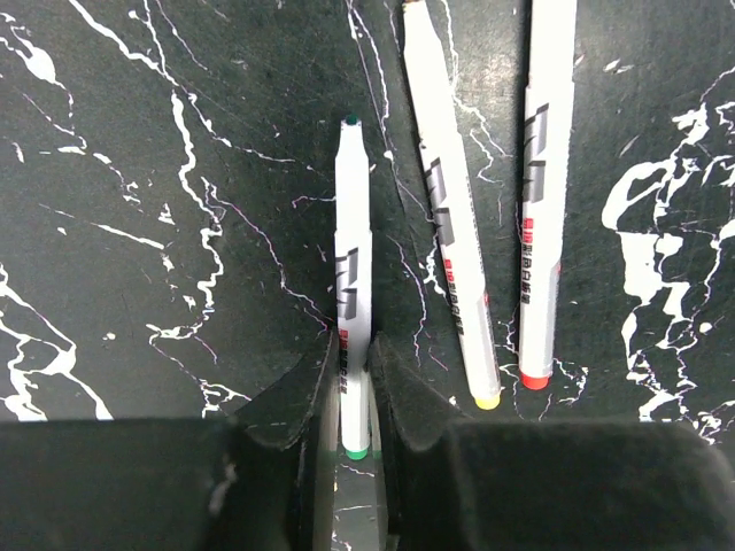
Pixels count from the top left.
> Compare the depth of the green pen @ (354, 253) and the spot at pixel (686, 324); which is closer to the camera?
The green pen @ (354, 253).
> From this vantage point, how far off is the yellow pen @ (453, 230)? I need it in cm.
11.5 centimeters.
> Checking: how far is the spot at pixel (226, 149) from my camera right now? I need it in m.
0.110 meters.
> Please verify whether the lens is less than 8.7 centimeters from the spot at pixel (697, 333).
No.
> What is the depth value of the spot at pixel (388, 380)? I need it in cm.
9.6 centimeters.
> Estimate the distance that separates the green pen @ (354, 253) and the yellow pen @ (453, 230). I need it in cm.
2.7 centimeters.
